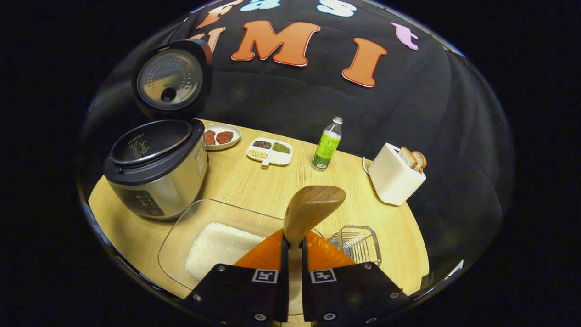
(1) Which is nearer in depth, pixel column 242, row 251 or pixel column 356, row 95?
Solution: Pixel column 242, row 251.
(2) How much extra depth does pixel column 376, row 110 have over pixel column 215, row 231?
Solution: 351 mm.
(3) Would pixel column 375, row 253 be farther from the viewpoint than pixel column 315, row 56? (Y/N)
Solution: N.
(4) Based on this photo, what's the distance between pixel column 253, row 231 and pixel column 215, row 231?
Solution: 70 mm.
(5) the depth at pixel column 253, row 231?
Solution: 231 mm.
(6) How far are pixel column 376, row 110 and pixel column 356, row 95 from each other?
Solution: 127 mm.
(7) what is distance between pixel column 315, row 56 and pixel column 375, row 253
Solution: 777 mm.
